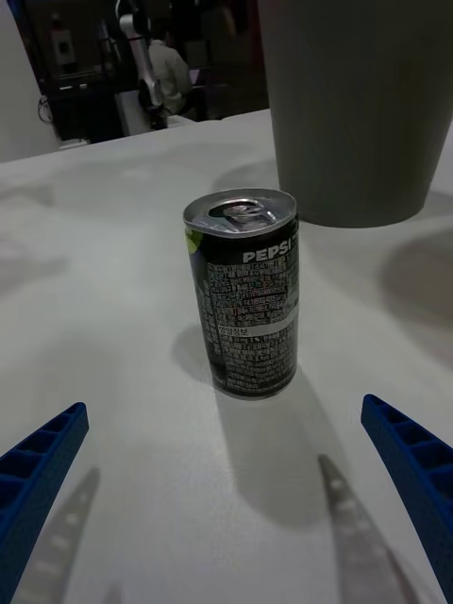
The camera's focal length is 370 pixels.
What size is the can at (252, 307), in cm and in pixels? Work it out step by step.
Real size ≈ 11.1 cm
Edge pixels: (237, 190), (264, 397)
Size in the image = sqrt((264 - 237)^2 + (397 - 190)^2) = 209 px
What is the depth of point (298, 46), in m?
0.29
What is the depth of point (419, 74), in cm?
27.9
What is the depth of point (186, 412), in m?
0.20
